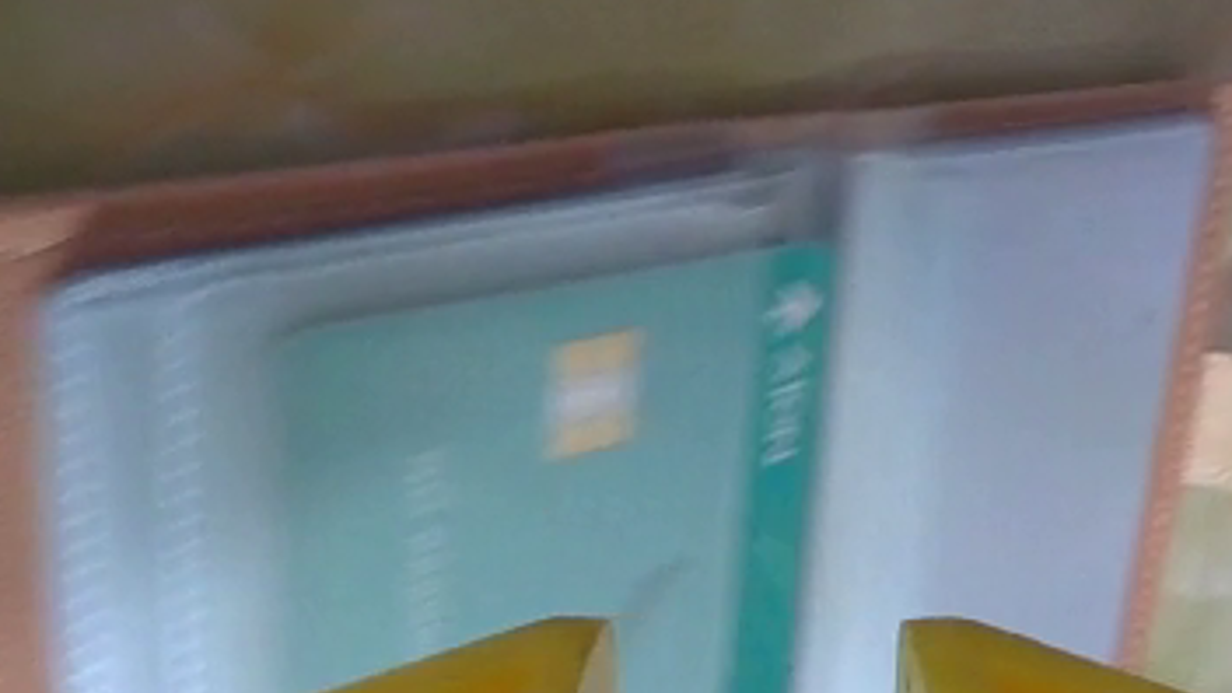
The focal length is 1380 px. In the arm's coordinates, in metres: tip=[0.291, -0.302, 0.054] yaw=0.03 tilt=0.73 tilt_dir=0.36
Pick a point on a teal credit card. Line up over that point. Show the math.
Teal credit card: pixel (579, 449)
Where the gripper would land: (545, 451)
Offset right in the image ~ 0.004 m
Offset up in the image ~ -0.001 m
Image right, in the arm's axes = (cos(yaw), sin(yaw)) = (cos(0.03), sin(0.03)) = (1.000, 0.030)
Image up, in the arm's axes = (-sin(yaw), cos(yaw)) = (-0.030, 1.000)
Move = offset right * image right + offset up * image up = 0.004 * (1.000, 0.030) + (-0.001) * (-0.030, 1.000) = (0.004, -0.001) m
Goal = tip + move = (0.291, -0.302) + (0.004, -0.001) = (0.295, -0.303) m
Distance to move = sqrt(0.004**2 + (-0.001)**2) = 0.004 m
Lined up before moving (within 0.02 m)? 0.004 < 0.02, so yes
